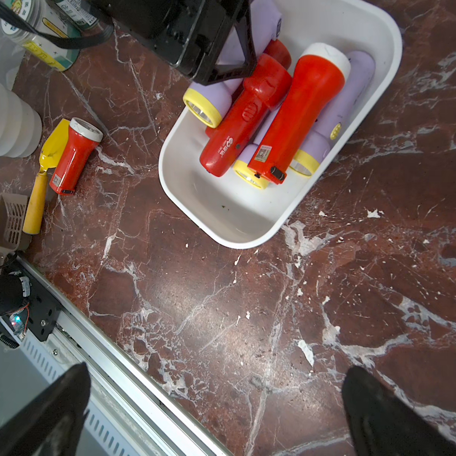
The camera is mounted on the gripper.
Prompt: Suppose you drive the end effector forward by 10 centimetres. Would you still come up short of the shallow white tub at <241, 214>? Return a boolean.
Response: True

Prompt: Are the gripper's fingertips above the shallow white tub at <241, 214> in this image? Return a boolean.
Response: False.

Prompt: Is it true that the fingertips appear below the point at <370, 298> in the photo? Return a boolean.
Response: True.

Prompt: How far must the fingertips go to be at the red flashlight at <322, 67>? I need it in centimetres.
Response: 24.5 centimetres.

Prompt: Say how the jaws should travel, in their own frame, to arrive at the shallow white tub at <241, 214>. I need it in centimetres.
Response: Right by 3.3 centimetres, down by 4.3 centimetres, forward by 23.9 centimetres.

